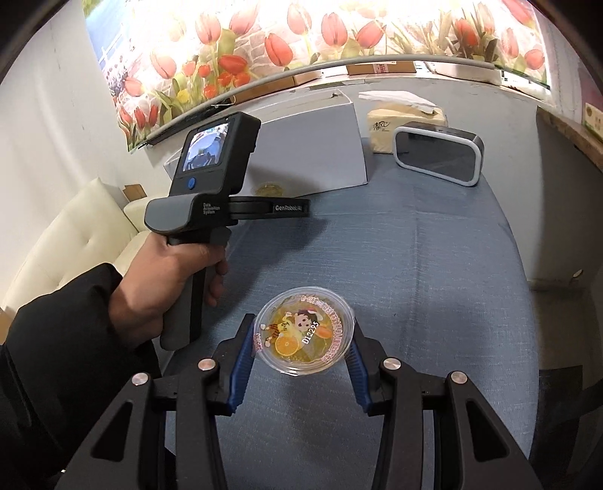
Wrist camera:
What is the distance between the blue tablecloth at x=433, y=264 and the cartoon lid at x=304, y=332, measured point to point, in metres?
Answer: 0.153 meters
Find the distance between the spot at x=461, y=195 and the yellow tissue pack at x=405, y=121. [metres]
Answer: 0.155 meters
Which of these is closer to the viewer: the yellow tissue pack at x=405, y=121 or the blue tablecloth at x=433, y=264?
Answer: The blue tablecloth
